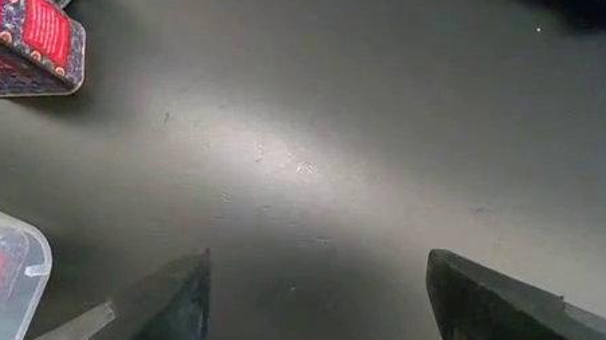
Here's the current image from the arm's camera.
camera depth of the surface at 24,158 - 258 millimeters.
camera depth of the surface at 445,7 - 269 millimeters.
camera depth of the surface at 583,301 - 241 millimeters.
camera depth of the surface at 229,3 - 272 millimeters.
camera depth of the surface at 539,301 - 76 millimeters.
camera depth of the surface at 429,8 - 269 millimeters.
